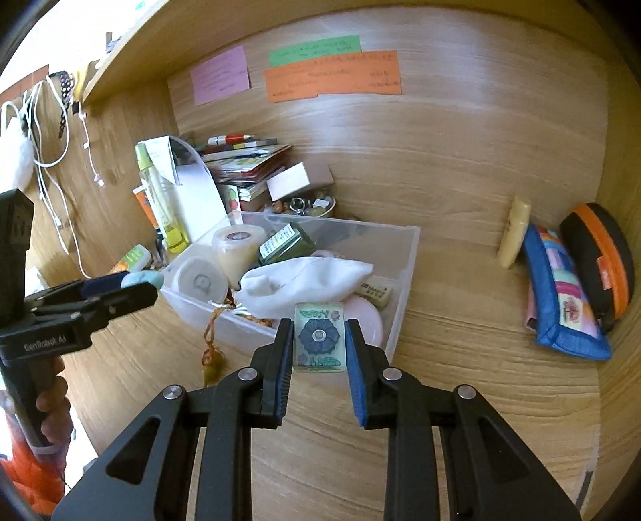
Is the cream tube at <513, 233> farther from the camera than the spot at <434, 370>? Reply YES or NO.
YES.
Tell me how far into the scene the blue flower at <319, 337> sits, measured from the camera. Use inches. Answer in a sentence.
Looking through the camera, the blue flower at <319, 337> is about 4.6 in away.
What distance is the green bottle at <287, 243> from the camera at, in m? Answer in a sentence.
From the viewpoint of this photo, the green bottle at <287, 243> is 0.246 m away.
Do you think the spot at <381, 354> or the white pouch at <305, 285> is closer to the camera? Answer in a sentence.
In the comparison between the spot at <381, 354> and the white pouch at <305, 285>, the closer to the camera is the spot at <381, 354>.
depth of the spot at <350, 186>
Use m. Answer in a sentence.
The spot at <350, 186> lies at roughly 0.370 m from the camera.
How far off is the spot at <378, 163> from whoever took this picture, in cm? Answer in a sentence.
From the viewpoint of this photo, the spot at <378, 163> is 32.8 cm away.
